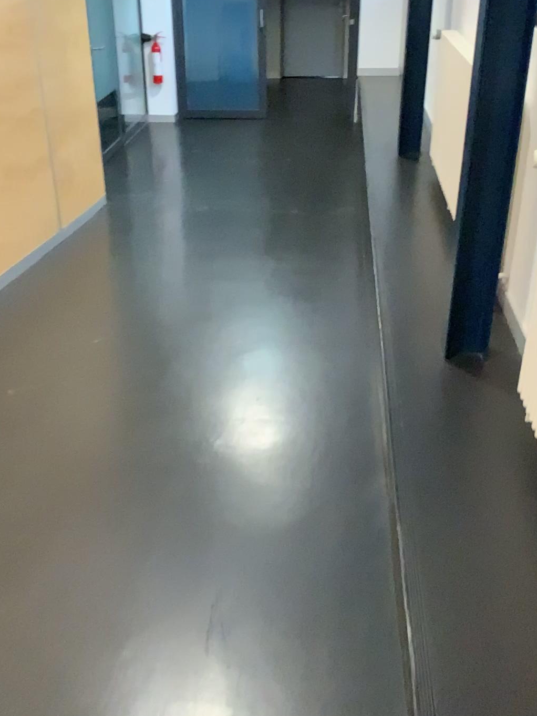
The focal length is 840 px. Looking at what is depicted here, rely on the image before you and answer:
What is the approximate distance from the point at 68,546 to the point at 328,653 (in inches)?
33.2

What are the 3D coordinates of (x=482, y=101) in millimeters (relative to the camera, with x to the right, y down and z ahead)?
(726, -872, 2926)

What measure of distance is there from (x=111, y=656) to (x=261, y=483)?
886mm

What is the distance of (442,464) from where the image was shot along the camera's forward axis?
2528mm

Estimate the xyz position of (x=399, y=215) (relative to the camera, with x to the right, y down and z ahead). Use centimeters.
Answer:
(75, -82, 492)

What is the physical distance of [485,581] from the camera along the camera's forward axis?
2042mm

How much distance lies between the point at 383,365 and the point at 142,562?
4.74 ft

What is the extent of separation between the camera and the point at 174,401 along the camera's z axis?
330cm

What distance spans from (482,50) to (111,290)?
96.8 inches

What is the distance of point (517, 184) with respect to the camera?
2890mm

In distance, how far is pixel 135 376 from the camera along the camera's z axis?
11.6 ft

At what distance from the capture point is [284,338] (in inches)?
154

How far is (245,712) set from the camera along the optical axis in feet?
5.82

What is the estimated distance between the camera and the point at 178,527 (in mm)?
2465

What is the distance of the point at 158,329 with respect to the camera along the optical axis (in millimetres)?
4056

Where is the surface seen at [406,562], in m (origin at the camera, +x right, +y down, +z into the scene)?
(0.36, 0.53, 2.17)

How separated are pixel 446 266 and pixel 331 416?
1.24 m
